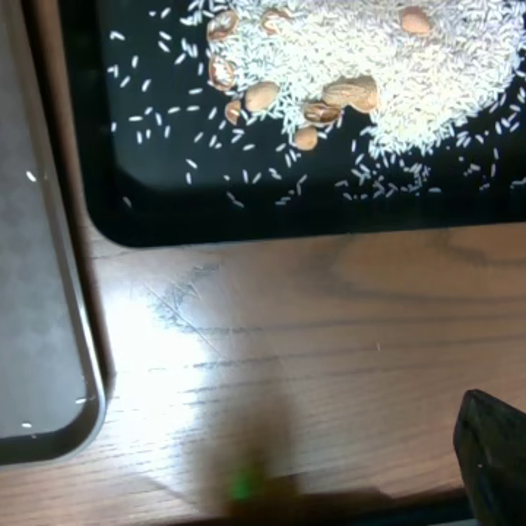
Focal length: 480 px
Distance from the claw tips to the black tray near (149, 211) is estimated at 193mm.
